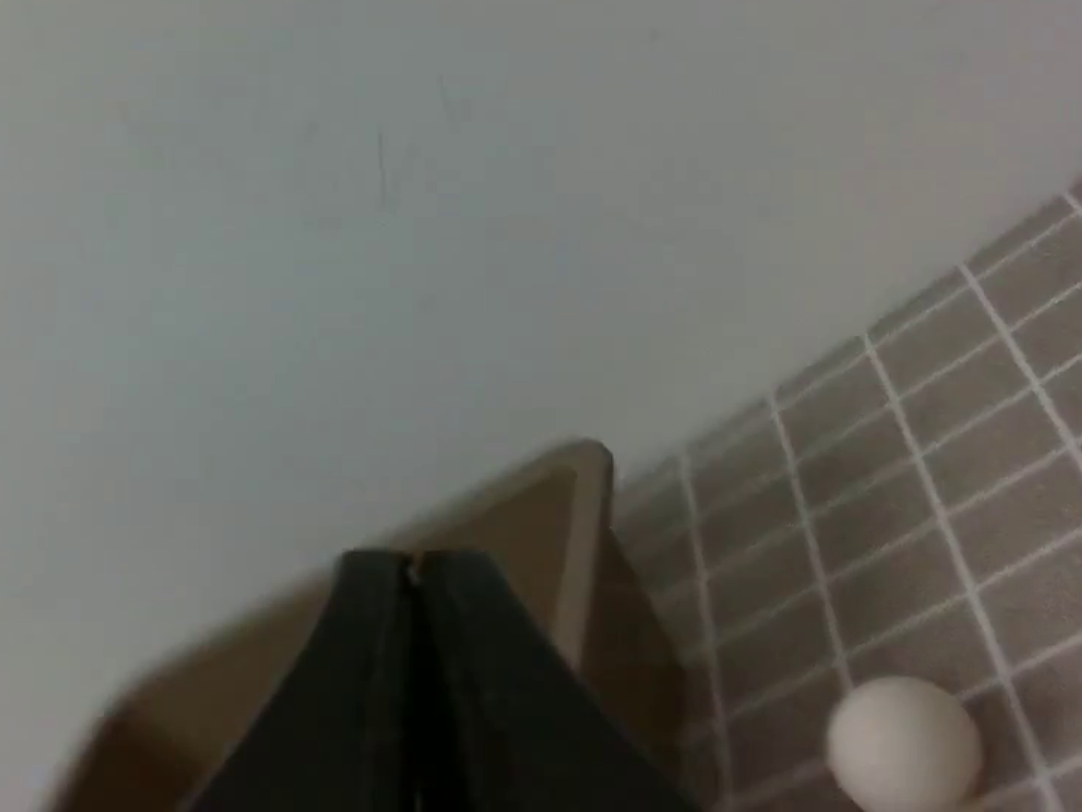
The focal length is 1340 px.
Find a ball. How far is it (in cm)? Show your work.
Pixel: (899, 739)
Edge pixels: (827, 744), (980, 744)
Size in pixels = 980 - 827 = 153 px
Real size ~ 4.2 cm
Depth = focal length * real size / size in pixels = 1340 * 4.2 / 153 = 36.8 cm
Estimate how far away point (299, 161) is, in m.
0.57
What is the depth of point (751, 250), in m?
0.58
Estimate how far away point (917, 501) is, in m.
0.51
